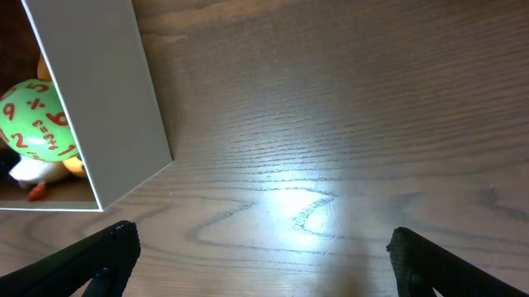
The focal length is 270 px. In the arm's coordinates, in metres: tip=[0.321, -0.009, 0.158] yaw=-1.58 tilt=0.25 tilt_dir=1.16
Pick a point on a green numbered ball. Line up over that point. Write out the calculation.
Green numbered ball: pixel (35, 132)
Going straight down, the gripper lands at: (305, 127)
Gap right in the picture ≈ -0.175 m
Gap up in the picture ≈ 0.013 m
Picture right, in the arm's axes = (cos(yaw), sin(yaw)) = (cos(-1.58), sin(-1.58)) = (-0.009, -1.000)
Picture up, in the arm's axes = (-sin(yaw), cos(yaw)) = (1.000, -0.009)
Move = gap right × picture right + gap up × picture up = -0.175 × (-0.009, -1.000) + 0.013 × (1.000, -0.009) = (0.015, 0.175) m
New position = tip + move = (0.321, -0.009) + (0.015, 0.175) = (0.336, 0.166) m
Distance to move = √(0.015² + 0.175²) = 0.176 m
Lined up to begin with (within 0.02 m)? 0.176 ≥ 0.02, so no
